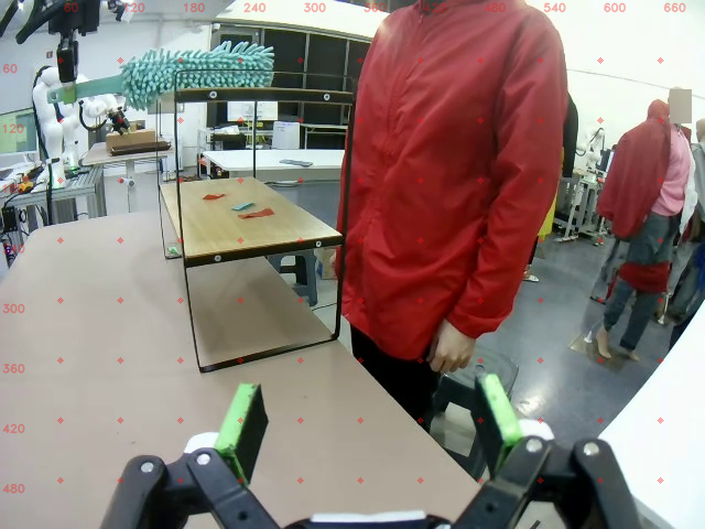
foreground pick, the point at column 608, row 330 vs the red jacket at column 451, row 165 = the red jacket at column 451, row 165
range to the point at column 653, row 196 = 162 cm
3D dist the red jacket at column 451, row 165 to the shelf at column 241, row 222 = 30 cm
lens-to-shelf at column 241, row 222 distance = 53 cm
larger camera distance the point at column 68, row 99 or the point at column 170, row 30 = the point at column 170, row 30
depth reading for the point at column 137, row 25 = 450 cm
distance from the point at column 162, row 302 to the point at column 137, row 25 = 621 cm
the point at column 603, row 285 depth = 271 cm
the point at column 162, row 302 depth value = 63 cm
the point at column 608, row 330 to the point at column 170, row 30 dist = 662 cm
